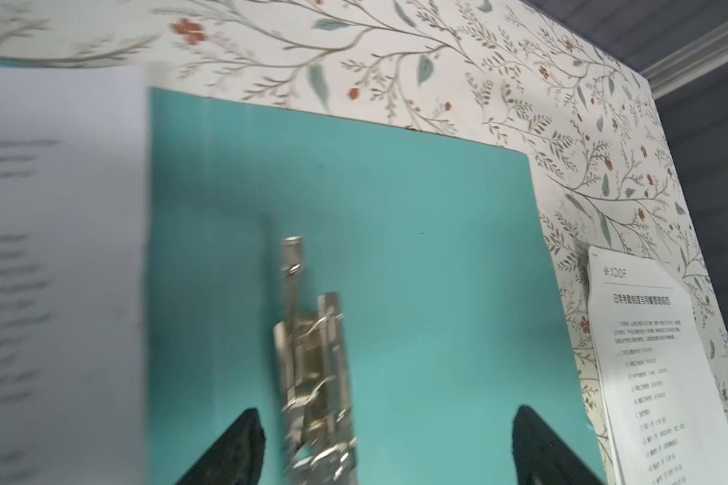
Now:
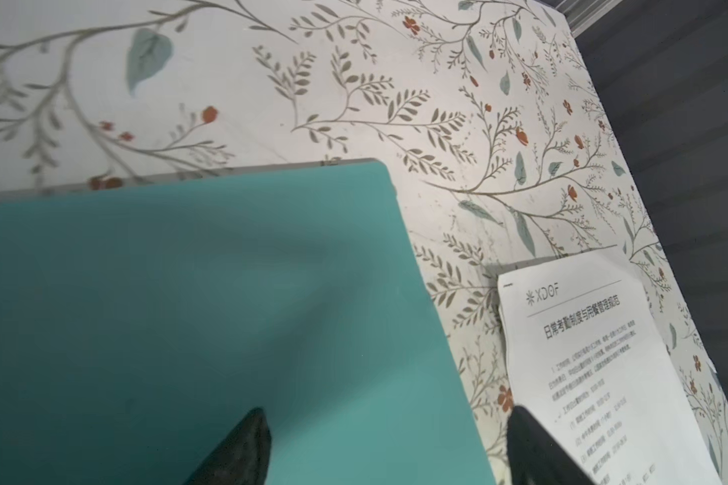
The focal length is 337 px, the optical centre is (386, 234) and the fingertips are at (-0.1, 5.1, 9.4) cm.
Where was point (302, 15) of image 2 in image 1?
[488, 57]
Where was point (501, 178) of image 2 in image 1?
[592, 187]
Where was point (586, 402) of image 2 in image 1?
[638, 356]
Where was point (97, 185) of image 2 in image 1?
[407, 128]
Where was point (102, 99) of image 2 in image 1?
[409, 88]
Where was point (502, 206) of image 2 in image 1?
[591, 206]
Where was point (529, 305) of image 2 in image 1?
[605, 275]
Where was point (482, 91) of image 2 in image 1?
[584, 125]
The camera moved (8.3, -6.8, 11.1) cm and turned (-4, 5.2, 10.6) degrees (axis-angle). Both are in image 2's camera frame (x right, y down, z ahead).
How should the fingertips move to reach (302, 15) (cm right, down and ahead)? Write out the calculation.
Match in image 1: (488, 57)
Lens distortion: small
Corrected for the turn = (488, 57) rotated by (4, -5.2, -10.6) degrees = (422, 16)
Parallax in x = 422 - 302 = 120 px
Pixels from centre = 422 - 386 = 36 px
Depth = (focal length * move right - pixels from centre * move ahead) / parallax = (337 * 8.3 - 36 * 11.1) / 120 = (2797.1 - 399.6) / 120 = 2397.5 / 120 = 20.0 cm
Right of the camera: about -5.0 cm
Down from the camera: about -12.2 cm
From the fingertips = (right, down, depth) - fingertips = (-5.0, -12.2, 20.0) - (-0.1, 5.1, 9.4) = (-4.9, -17.3, 10.6) cm
Would closing now pinch that exact spot? no
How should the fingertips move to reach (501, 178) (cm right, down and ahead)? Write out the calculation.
Match in image 1: (592, 187)
Lens distortion: small
Corrected for the turn = (592, 187) rotated by (4, -5.2, -10.6) degrees = (541, 132)
Parallax in y = 132 - 178 = -46 px
Pixels from centre = 132 - 234 = -102 px
Depth = (focal length * move down - pixels from centre * move ahead) / parallax = (337 * (-6.8) - (-102) * 11.1) / (-46) = (-2291.6 - (-1132.2)) / (-46) = -1159.4 / (-46) = 25.2 cm
Right of the camera: about 8.6 cm
Down from the camera: about -4.0 cm
From the fingertips = (right, down, depth) - fingertips = (8.6, -4.0, 25.2) - (-0.1, 5.1, 9.4) = (8.7, -9.1, 15.8) cm
Would closing now pinch that exact spot? no
